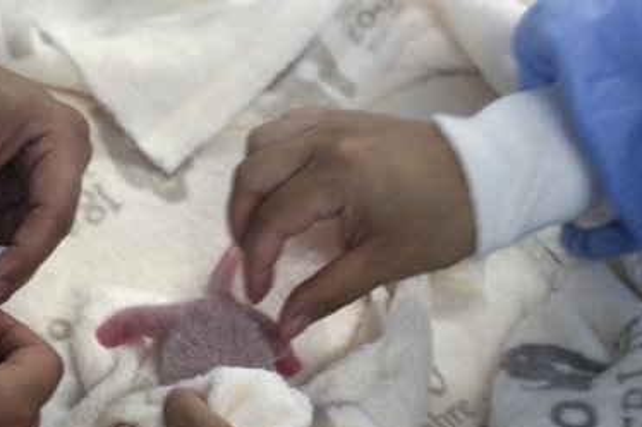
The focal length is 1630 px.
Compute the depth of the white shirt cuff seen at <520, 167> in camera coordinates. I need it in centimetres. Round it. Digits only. 84
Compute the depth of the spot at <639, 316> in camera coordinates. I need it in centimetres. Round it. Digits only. 86
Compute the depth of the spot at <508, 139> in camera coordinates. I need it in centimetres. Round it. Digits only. 84
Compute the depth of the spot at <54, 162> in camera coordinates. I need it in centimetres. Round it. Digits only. 83
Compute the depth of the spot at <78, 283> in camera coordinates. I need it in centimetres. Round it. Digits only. 92
